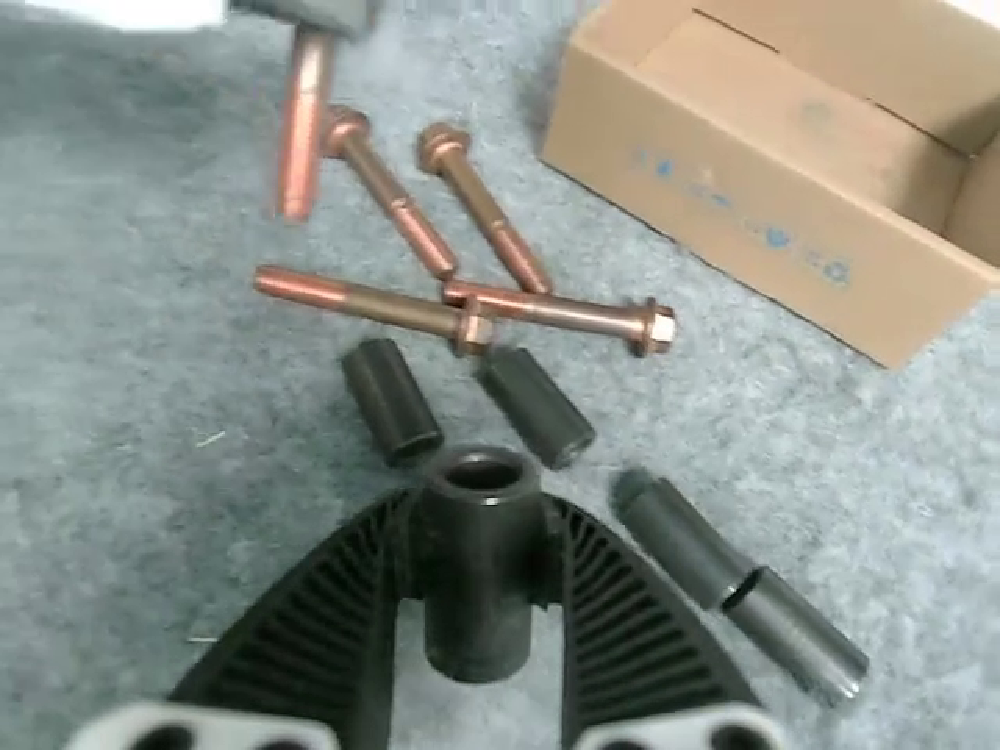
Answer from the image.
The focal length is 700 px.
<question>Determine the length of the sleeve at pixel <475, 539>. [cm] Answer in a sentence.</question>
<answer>I'd put the sleeve at pixel <475, 539> at 4.0 cm.</answer>
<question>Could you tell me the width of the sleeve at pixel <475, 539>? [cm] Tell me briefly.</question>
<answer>The sleeve at pixel <475, 539>: about 2.4 cm.</answer>
